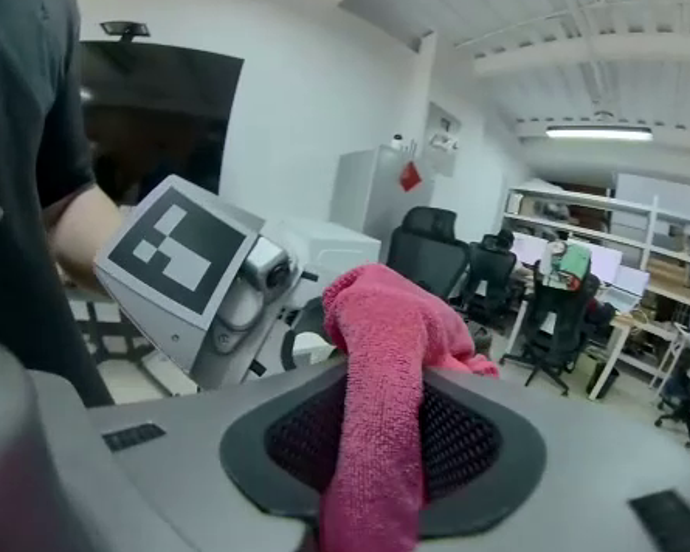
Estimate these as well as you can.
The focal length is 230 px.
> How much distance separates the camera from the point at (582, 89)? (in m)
1.15
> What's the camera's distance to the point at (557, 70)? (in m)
1.13
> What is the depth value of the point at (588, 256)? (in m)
1.03
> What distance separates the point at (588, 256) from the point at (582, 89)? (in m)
1.96
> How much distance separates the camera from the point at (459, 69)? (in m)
1.54
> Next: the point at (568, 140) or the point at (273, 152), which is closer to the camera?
point at (273, 152)
